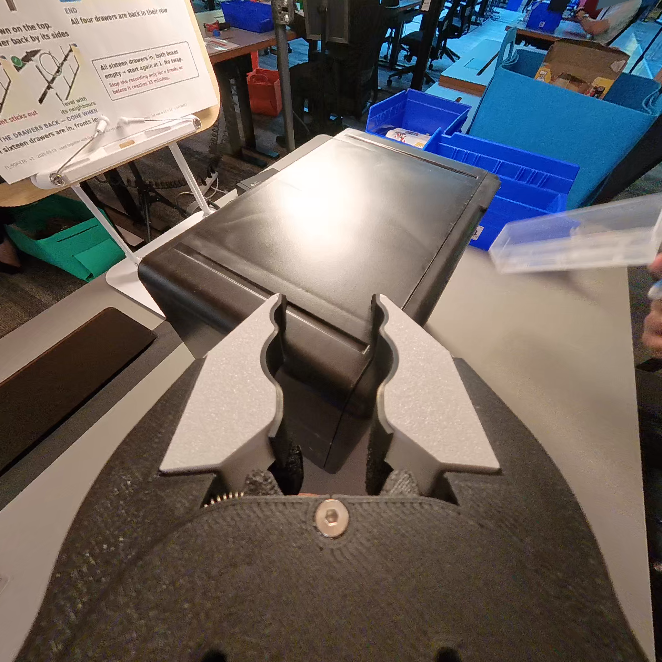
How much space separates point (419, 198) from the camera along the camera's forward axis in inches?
8.54

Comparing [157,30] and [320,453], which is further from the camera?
[157,30]

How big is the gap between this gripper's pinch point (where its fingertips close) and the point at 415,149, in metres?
0.209

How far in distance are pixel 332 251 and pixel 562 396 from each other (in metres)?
0.388

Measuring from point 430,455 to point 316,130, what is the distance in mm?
2837

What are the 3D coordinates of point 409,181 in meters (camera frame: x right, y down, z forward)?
(0.065, -0.124, 0.230)

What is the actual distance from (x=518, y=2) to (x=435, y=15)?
616.4 centimetres

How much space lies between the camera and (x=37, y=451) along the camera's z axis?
290 mm

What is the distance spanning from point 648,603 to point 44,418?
2.080 ft

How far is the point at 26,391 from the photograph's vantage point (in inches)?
12.72

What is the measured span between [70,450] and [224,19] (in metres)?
2.726

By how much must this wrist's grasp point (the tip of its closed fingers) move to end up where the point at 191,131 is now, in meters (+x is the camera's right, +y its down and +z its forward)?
(-0.194, -0.261, 0.234)

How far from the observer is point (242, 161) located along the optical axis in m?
2.310

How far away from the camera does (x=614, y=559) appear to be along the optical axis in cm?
27.5

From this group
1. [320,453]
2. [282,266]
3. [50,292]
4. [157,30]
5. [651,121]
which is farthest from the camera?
[50,292]

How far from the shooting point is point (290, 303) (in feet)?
0.496

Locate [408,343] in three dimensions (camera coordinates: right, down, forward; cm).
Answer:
(2.8, 0.5, 10.0)

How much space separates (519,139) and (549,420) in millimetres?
810

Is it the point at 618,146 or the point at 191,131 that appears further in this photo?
the point at 618,146

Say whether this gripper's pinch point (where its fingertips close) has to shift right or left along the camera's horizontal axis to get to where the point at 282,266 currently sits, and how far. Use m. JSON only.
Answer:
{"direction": "left", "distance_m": 0.029}

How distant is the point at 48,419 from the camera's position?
308mm

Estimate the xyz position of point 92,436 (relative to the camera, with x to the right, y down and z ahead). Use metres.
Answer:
(-0.259, 0.115, 0.303)

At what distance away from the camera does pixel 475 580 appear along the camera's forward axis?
0.043 metres

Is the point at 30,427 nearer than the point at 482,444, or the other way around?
the point at 482,444

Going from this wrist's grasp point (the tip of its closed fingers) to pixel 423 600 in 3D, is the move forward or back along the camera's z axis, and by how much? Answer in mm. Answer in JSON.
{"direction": "back", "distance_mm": 111}

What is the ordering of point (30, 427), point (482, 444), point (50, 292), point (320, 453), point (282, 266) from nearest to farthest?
point (482, 444)
point (282, 266)
point (320, 453)
point (30, 427)
point (50, 292)

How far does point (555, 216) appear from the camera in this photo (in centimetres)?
30.8
